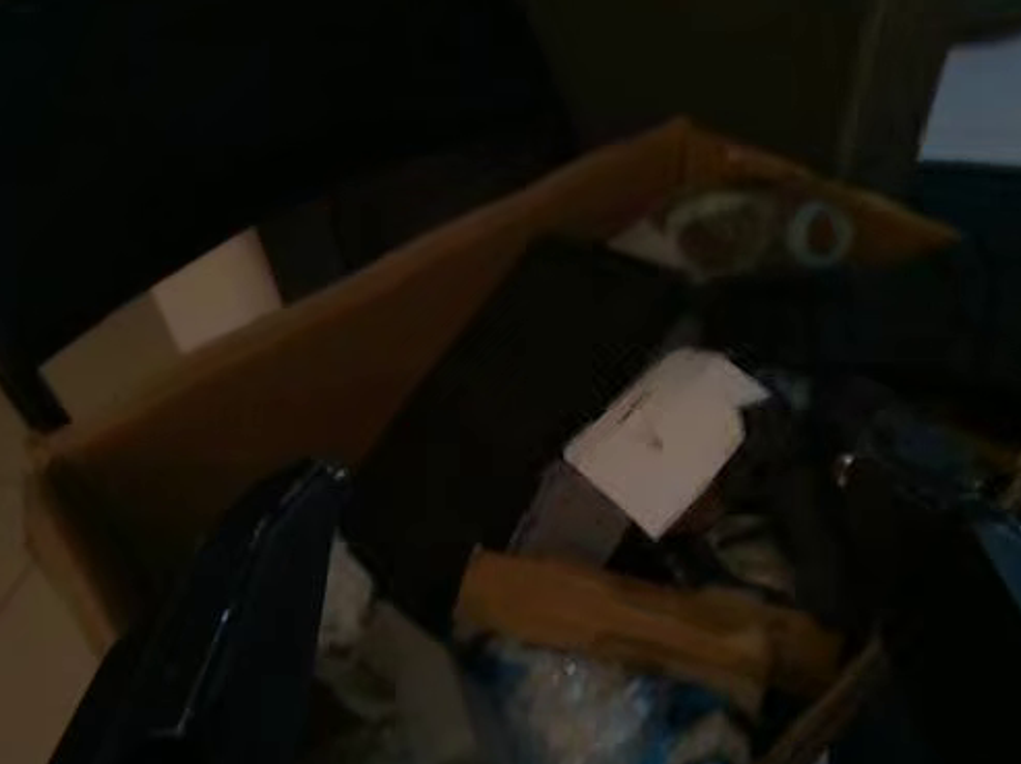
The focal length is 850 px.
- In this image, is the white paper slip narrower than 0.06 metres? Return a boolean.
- False
